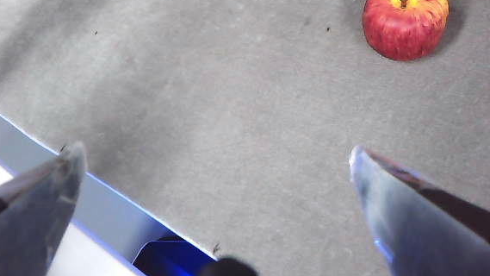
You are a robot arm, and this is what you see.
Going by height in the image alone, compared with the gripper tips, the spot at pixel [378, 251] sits lower.
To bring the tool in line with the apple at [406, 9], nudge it right.
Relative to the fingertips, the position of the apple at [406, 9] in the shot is higher.
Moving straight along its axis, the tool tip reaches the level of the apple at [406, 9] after 214 mm.
